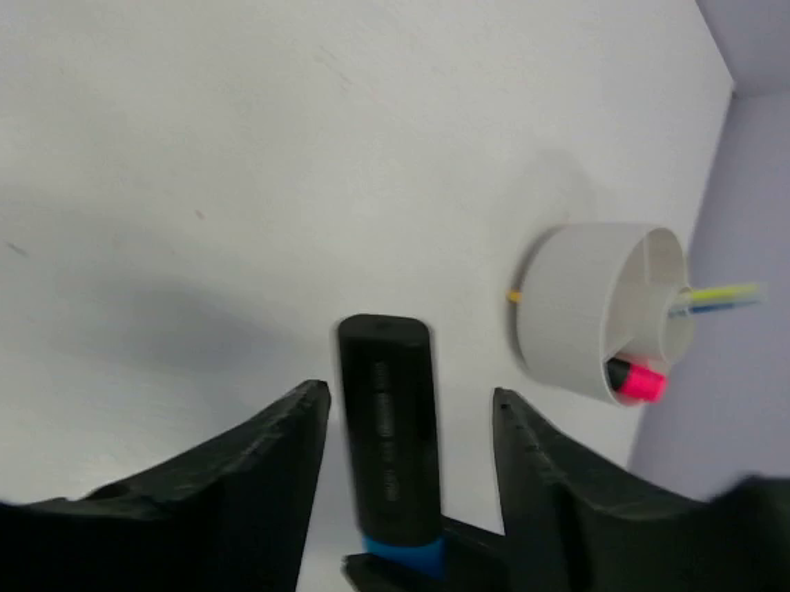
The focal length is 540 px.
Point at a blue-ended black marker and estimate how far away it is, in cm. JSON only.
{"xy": [387, 366], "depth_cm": 12.8}
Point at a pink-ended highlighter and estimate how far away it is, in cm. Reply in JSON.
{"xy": [631, 380], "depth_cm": 44.2}
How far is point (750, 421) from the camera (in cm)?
65.6
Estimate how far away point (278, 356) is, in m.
0.315
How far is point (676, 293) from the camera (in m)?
0.404
